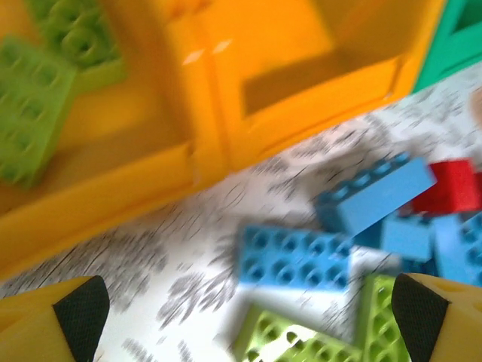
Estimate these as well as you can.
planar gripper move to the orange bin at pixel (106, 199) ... 2 in to the left, 0 in up
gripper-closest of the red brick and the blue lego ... the blue lego
